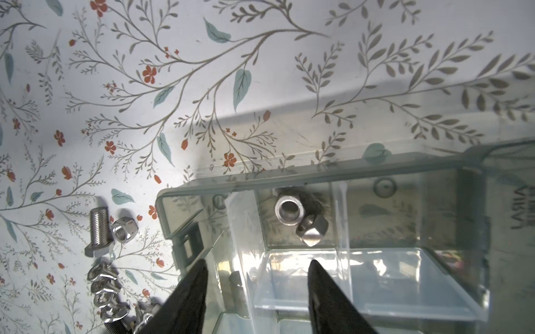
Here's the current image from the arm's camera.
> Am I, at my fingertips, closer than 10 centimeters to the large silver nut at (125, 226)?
No.
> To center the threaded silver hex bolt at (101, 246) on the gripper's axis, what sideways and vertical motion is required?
Left 17.9 centimeters, then down 9.0 centimeters.
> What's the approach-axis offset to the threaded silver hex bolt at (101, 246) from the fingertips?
Around 9.3 centimeters.
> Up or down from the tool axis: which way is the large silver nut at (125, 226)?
Down.
